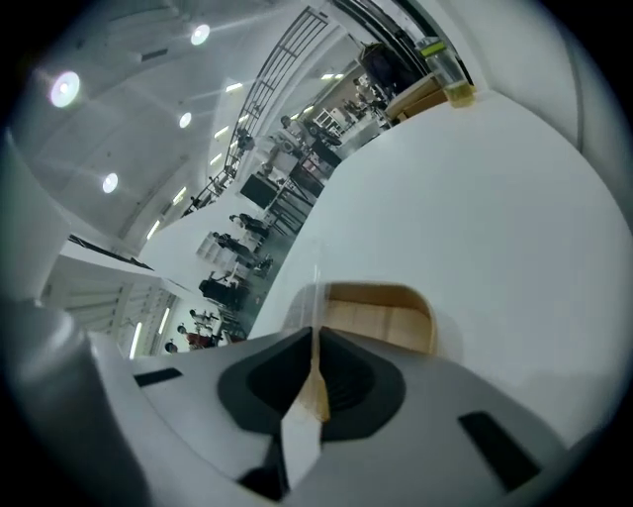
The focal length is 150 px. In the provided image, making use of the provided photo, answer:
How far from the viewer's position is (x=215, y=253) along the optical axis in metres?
4.25

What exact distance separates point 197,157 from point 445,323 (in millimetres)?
7193

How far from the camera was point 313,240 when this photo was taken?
40.5cm

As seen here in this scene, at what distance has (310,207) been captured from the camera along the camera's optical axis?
2.72 m

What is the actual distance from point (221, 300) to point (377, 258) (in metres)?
4.11

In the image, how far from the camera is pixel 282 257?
9.344ft

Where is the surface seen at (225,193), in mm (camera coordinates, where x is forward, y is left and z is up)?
(5038, 3642, 2387)

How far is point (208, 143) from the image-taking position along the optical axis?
12.804ft

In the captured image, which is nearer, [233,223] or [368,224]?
[368,224]

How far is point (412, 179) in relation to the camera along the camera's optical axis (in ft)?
0.75

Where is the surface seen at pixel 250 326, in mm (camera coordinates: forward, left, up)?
(2408, 1217, -1306)

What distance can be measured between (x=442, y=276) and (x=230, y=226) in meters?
5.74

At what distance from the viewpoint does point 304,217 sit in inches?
103.76

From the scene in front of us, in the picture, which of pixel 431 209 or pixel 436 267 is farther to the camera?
pixel 431 209

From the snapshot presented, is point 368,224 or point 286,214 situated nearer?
point 368,224

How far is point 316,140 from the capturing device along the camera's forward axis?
2415mm

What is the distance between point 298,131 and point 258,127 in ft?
9.85

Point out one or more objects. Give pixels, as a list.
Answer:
- small cup (457, 92)
- tray (381, 322)
